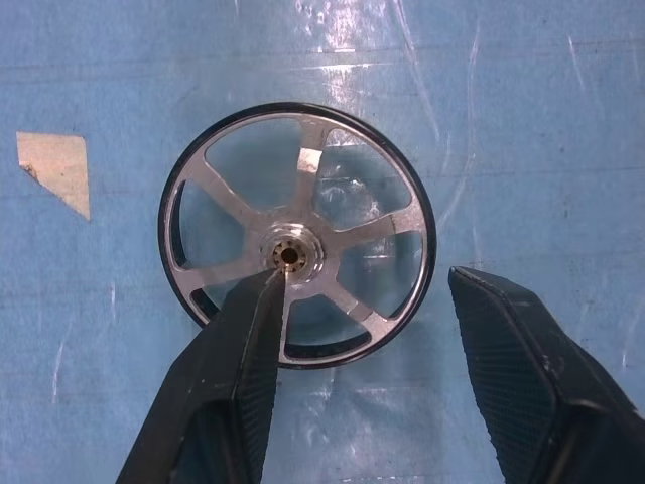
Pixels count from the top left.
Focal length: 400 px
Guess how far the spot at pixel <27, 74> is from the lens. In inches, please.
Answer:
5.4in
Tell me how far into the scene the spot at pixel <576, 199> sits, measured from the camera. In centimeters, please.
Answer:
14.1cm
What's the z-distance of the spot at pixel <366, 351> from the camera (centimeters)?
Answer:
12.6cm
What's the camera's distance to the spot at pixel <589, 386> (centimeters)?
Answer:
6.1cm
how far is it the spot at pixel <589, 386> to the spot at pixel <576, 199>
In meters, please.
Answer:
0.102m
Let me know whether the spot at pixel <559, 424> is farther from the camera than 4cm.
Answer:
yes
